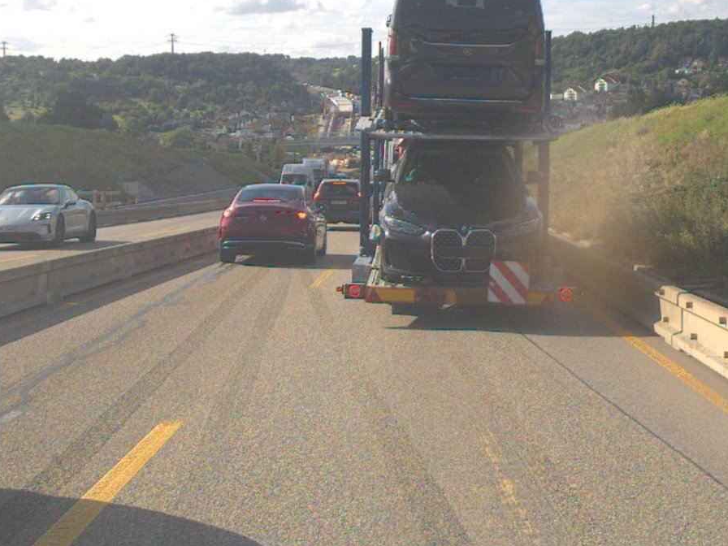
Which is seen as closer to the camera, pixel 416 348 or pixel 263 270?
pixel 416 348

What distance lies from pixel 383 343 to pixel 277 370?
2.07m

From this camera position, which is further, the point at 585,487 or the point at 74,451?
the point at 74,451

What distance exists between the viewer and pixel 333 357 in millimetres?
11768

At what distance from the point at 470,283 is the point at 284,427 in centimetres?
755

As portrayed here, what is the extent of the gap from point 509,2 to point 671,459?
788 centimetres

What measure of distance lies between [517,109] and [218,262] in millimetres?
11769

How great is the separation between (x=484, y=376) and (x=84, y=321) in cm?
567

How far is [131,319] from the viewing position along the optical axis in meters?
14.8

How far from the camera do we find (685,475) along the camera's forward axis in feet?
22.5

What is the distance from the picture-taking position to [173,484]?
22.0 feet

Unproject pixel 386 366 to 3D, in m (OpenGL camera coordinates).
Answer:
(0.19, -0.75, -11.09)

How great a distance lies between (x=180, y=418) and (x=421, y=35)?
679cm

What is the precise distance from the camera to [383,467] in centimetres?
723

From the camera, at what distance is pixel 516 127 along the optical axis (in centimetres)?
1492

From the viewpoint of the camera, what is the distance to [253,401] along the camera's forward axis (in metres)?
9.39

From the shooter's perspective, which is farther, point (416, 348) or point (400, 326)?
point (400, 326)

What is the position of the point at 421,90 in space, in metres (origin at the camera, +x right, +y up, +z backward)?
(0.63, 1.92, -14.37)

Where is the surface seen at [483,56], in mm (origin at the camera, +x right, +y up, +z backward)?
(1305, 2271, -14284)

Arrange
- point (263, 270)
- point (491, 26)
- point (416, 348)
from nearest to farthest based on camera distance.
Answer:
point (416, 348) → point (491, 26) → point (263, 270)

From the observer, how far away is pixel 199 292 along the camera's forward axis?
1851 cm

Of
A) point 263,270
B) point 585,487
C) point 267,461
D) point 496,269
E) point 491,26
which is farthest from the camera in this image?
point 263,270

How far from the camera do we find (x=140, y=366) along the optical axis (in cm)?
1110
